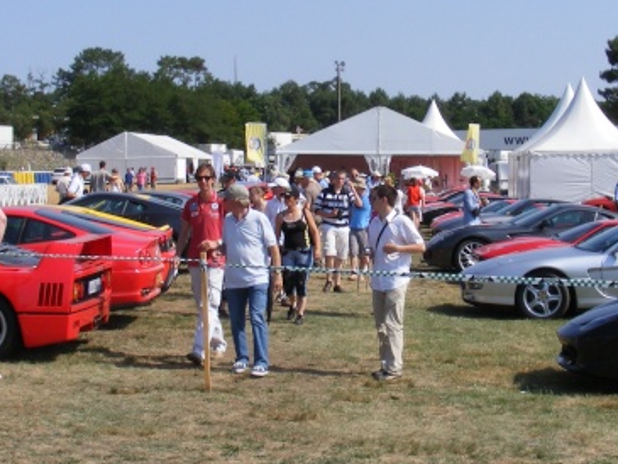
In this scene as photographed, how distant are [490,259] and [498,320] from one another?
1026mm

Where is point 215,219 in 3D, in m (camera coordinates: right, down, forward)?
(-0.87, -0.12, 11.19)

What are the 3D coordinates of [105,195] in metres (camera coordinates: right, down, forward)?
(-3.38, -0.61, 19.82)

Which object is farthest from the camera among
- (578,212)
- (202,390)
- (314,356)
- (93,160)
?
(93,160)

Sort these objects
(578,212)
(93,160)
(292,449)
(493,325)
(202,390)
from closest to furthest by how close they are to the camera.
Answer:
(292,449)
(202,390)
(493,325)
(578,212)
(93,160)

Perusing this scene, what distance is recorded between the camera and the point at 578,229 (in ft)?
56.7

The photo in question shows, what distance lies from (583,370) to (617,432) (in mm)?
1534

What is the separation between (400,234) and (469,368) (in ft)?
5.28

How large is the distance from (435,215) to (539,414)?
19784 mm

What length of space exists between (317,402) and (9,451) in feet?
8.26

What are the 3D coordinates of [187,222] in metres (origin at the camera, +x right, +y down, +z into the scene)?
(-1.15, -0.09, 11.30)

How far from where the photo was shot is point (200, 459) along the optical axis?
7478 mm

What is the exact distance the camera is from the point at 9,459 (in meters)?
7.47

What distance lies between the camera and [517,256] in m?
14.5

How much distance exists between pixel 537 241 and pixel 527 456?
9178mm

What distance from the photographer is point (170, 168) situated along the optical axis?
195 feet

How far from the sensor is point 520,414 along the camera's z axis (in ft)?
28.8

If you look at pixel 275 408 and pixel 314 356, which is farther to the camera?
pixel 314 356

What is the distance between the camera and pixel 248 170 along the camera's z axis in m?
41.9

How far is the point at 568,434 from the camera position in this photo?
26.4 feet

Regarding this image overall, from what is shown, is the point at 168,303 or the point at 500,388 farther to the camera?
the point at 168,303

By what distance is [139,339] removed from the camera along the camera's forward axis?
41.5 ft
